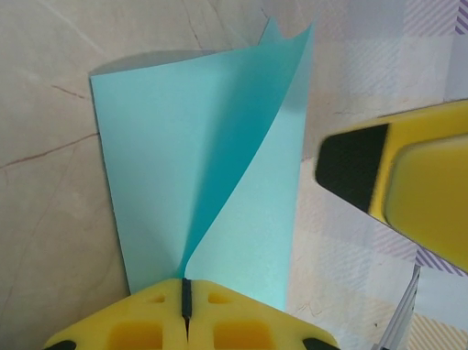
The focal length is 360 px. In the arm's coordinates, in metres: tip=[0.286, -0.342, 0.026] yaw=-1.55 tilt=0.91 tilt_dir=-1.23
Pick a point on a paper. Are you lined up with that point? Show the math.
Paper: at (203, 133)
Spot straight below the gripper: (167, 291)
Gap right in the picture ≈ 0.011 m
Gap up in the picture ≈ 0.043 m
Picture right, in the arm's axes = (cos(yaw), sin(yaw)) = (cos(-1.55), sin(-1.55)) = (0.021, -1.000)
Picture up, in the arm's axes = (-sin(yaw), cos(yaw)) = (1.000, 0.021)
Move = gap right × picture right + gap up × picture up = 0.011 × (0.021, -1.000) + 0.043 × (1.000, 0.021) = (0.043, -0.010) m
New position = tip + move = (0.286, -0.342) + (0.043, -0.010) = (0.329, -0.352) m
Distance to move = √(0.043² + (-0.010)²) = 0.044 m
Lined up (within 0.02 m)? 0.044 ≥ 0.02, so no
